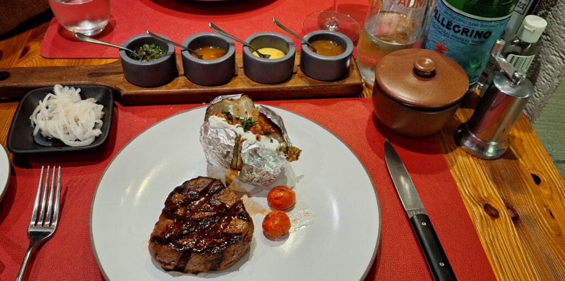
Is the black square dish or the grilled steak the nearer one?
the grilled steak
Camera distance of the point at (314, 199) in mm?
approx. 540 millimeters
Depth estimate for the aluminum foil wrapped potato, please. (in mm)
approx. 526 millimeters
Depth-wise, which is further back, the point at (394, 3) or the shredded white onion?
the point at (394, 3)
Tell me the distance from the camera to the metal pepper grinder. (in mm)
approx. 568 millimeters
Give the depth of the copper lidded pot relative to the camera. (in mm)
approx. 558 millimeters
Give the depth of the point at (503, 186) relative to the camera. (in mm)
approx. 580 millimeters
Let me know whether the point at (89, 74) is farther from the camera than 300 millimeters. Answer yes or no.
yes
